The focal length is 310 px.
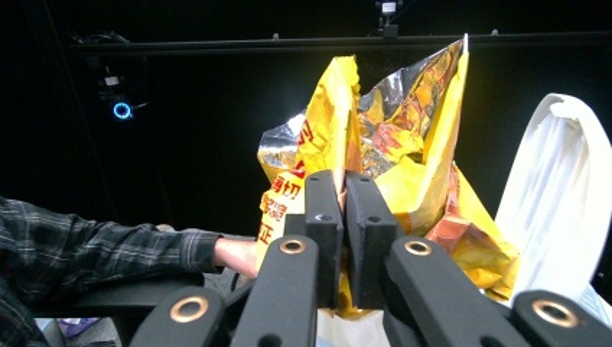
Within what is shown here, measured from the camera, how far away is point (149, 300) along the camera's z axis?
0.480m

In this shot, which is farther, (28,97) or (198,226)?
(198,226)

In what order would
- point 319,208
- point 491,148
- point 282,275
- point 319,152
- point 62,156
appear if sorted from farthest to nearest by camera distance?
point 491,148
point 62,156
point 319,152
point 319,208
point 282,275

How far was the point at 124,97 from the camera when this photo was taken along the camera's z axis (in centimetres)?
116.9

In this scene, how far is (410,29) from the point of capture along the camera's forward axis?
1.044 m

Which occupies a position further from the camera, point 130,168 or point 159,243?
point 130,168

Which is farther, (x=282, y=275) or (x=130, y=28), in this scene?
(x=130, y=28)

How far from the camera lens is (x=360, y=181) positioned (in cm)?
10.3

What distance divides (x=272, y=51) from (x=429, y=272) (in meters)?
1.050

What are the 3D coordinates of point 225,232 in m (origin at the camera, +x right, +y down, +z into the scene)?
(-0.384, 0.283, 1.513)

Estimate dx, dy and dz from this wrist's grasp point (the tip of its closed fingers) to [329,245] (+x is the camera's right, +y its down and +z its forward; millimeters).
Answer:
(-3, 12, -33)

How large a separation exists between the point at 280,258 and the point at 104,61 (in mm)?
1306

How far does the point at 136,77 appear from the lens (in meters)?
1.154

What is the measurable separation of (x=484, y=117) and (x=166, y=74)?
1207mm

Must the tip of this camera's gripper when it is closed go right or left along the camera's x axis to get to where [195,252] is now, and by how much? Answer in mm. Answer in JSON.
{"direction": "left", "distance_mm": 186}

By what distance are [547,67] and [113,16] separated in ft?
4.980

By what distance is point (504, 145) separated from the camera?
1.227 metres

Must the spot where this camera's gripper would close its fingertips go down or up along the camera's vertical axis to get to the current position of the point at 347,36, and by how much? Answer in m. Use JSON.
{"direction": "up", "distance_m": 0.466}

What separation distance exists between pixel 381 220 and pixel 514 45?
117.8 centimetres

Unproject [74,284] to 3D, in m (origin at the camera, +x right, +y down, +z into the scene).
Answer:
(-0.361, 0.173, 0.486)

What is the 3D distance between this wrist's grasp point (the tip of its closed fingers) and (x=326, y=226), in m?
0.035

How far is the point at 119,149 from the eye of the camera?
1.245 meters

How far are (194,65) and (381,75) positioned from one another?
679 mm

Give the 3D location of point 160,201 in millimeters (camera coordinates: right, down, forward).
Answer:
(-661, 129, 1431)

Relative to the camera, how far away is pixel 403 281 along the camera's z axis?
6.4 cm

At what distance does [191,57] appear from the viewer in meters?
1.131

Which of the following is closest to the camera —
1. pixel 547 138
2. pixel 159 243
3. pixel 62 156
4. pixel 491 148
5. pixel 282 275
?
pixel 282 275
